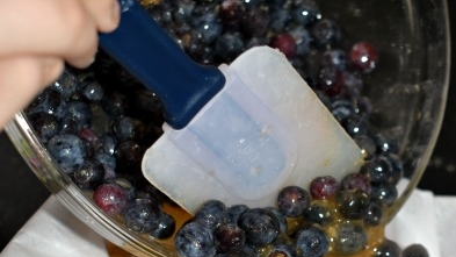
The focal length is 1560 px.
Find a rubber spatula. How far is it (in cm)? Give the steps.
Location: (228, 118)
Endpoints: (100, 41), (339, 178)
Size in the image = sqrt((339 - 100)^2 + (178 - 41)^2) = 275 px
Actual size: about 9.4 cm
Distance = focal length * actual size / size in the image = 1560 * 9.4 / 275 = 53.3 cm
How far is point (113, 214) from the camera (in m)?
0.543
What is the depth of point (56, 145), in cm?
54.2
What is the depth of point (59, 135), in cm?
54.7
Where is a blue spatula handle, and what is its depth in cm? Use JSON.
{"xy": [159, 62], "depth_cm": 50.7}
